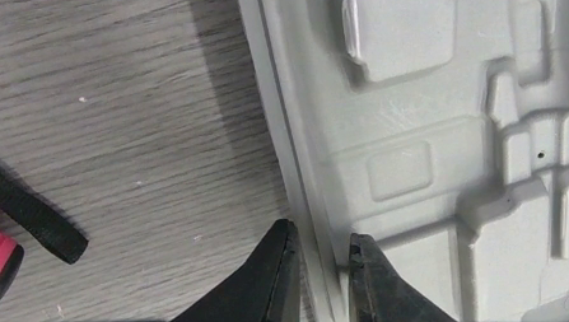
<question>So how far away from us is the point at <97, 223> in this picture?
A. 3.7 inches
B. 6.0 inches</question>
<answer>B</answer>
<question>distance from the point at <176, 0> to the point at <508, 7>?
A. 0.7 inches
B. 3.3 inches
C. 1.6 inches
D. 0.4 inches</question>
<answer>B</answer>
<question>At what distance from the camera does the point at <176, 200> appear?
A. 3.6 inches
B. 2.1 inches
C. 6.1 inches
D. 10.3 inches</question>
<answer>C</answer>
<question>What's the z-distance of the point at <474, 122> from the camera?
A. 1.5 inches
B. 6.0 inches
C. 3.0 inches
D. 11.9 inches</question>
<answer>B</answer>
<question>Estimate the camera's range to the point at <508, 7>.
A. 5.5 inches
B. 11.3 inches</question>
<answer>A</answer>
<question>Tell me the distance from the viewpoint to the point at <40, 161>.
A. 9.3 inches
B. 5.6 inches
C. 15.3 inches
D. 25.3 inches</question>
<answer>B</answer>
